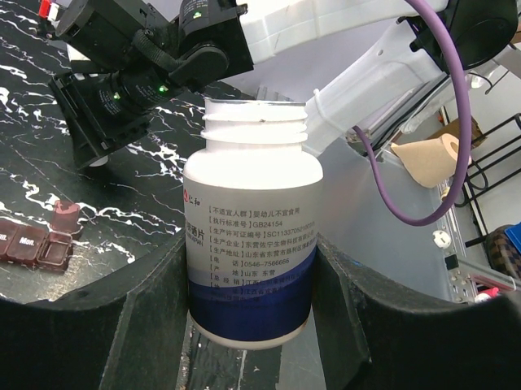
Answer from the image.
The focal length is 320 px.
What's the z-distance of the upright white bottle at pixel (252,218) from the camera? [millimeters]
I'd estimate 98 mm.

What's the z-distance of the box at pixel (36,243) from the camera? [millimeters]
I'd estimate 364 mm.

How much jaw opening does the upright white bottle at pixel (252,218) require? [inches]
Roughly 1.8 in.

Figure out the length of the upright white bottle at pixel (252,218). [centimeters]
It measures roughly 8.4 cm.

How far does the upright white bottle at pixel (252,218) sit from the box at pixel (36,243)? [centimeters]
I'd say 37.0 cm.

